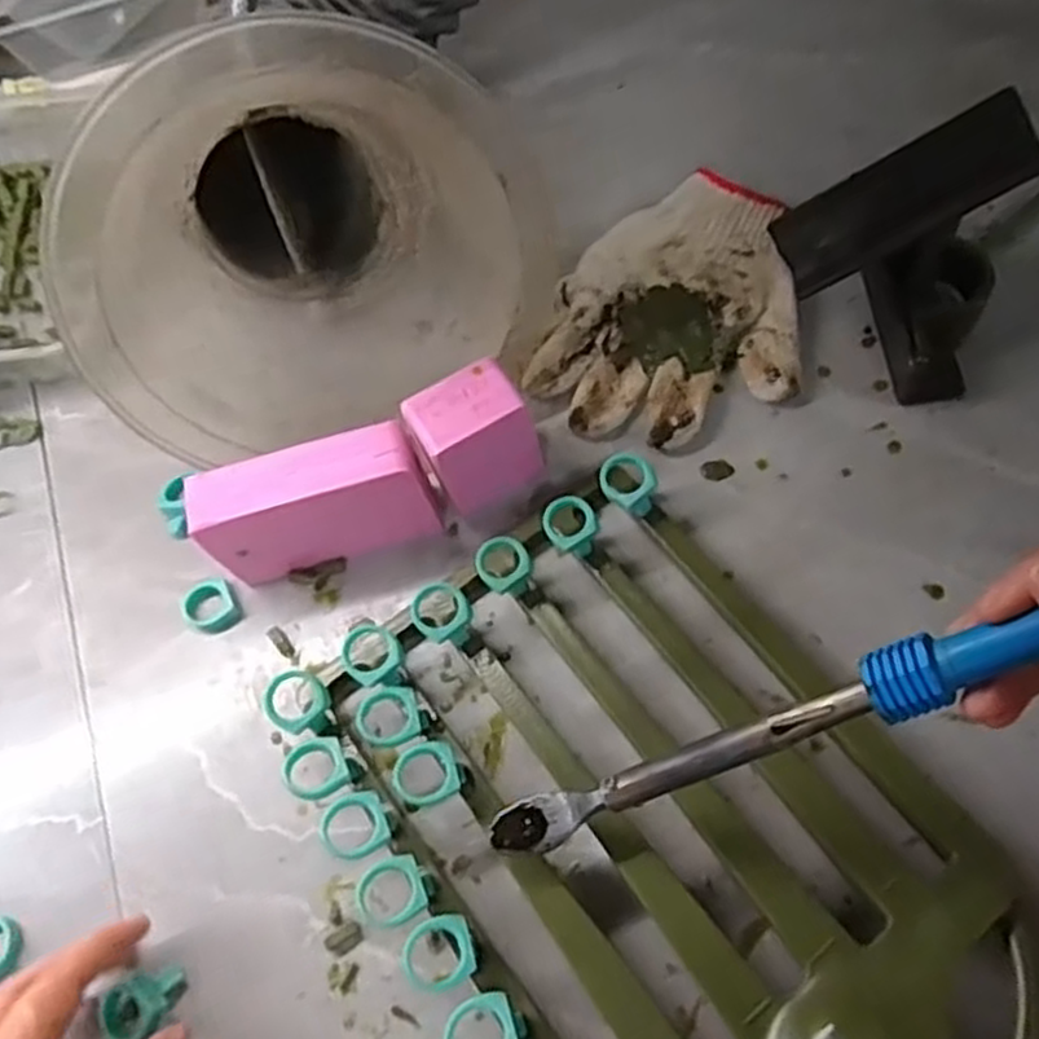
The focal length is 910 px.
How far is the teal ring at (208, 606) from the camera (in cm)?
47.4
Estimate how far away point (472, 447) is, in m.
0.447
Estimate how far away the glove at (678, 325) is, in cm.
53.4
